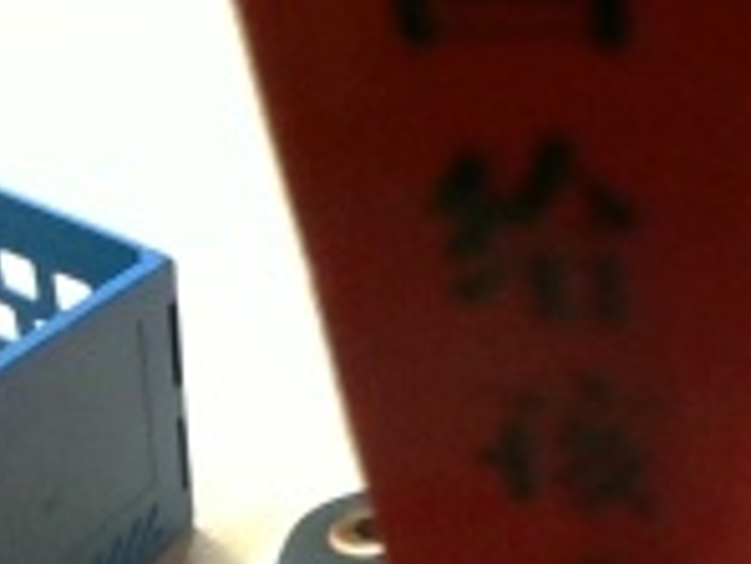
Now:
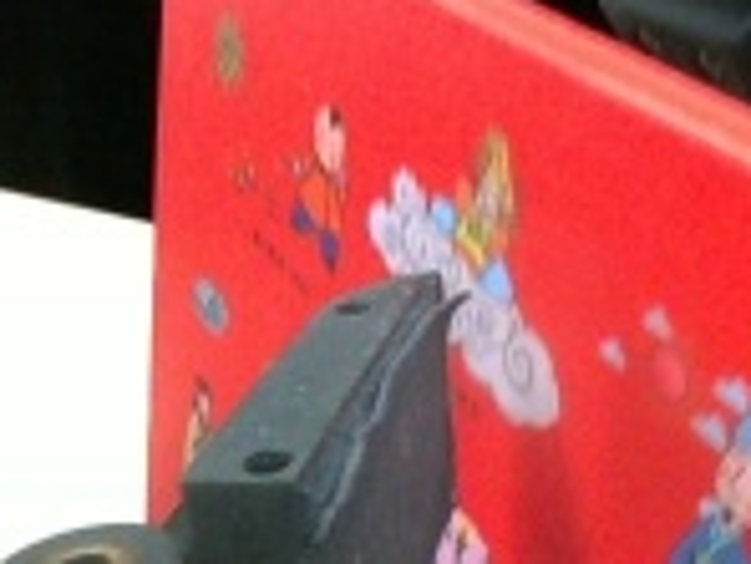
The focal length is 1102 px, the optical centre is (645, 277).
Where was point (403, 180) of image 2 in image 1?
moved
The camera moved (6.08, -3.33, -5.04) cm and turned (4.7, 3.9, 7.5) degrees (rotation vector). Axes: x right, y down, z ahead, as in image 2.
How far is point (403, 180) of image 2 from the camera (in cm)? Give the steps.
In image 1: it moved, so can't triangulate
Estimated depth ≈ 13.6 cm
